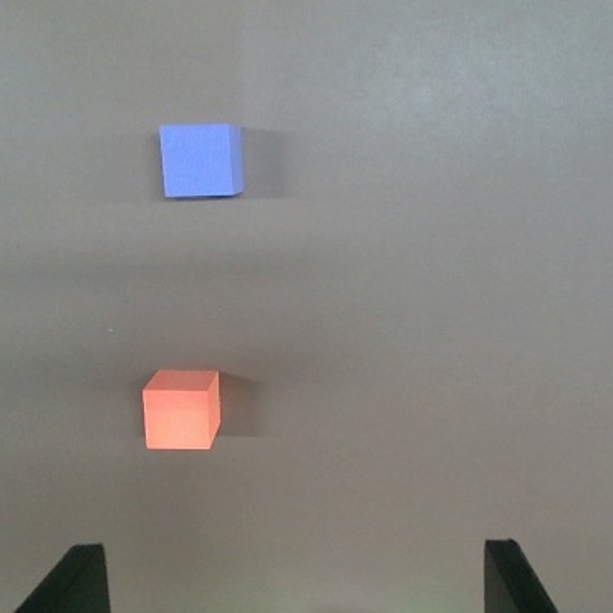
(1) Give the end-effector-frame move to the purple block near (201, 161), all three parts. Measure in centimetres. Round it. Spell it out.
Solution: Ten centimetres to the left, fifteen centimetres up and forty centimetres forward.
